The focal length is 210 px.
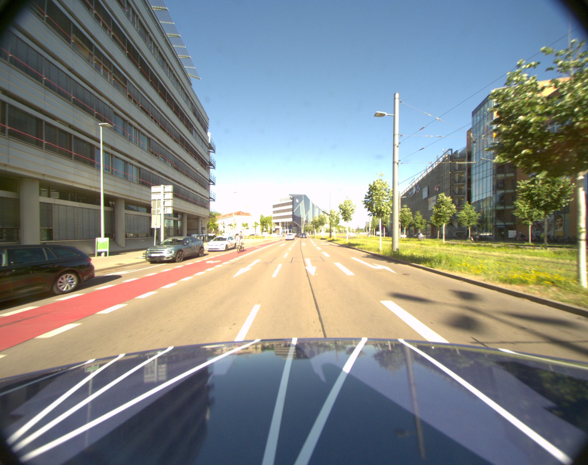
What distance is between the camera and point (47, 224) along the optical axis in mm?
11690

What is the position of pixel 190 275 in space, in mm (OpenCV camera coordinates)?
(-4377, 1715, 8605)

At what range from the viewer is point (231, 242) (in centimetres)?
2038

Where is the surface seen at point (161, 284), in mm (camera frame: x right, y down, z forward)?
(-4727, 1765, 7316)

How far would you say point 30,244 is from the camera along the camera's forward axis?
1036cm

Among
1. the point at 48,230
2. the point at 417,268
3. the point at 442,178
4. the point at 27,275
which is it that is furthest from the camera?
the point at 442,178

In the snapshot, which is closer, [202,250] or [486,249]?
[202,250]

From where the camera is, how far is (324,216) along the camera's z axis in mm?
50442

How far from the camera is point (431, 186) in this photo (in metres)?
67.7

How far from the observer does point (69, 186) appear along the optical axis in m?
11.8

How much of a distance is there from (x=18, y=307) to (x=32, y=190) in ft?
29.7

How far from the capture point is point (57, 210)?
480 inches

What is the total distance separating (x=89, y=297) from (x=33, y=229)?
8.77 metres

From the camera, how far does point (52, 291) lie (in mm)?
5519

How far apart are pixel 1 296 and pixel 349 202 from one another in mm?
27282

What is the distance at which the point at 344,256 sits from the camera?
1396cm

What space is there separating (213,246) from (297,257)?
8885 millimetres

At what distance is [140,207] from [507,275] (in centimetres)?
2572

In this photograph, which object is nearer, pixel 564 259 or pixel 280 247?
pixel 564 259

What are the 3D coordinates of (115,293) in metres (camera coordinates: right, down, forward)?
(-5.51, 1.79, 6.34)

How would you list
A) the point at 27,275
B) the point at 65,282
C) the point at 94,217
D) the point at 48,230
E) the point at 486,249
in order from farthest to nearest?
the point at 486,249 > the point at 94,217 > the point at 48,230 > the point at 65,282 > the point at 27,275

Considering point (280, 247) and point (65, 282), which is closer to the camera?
point (65, 282)

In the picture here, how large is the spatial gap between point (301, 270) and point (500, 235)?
55.1 m
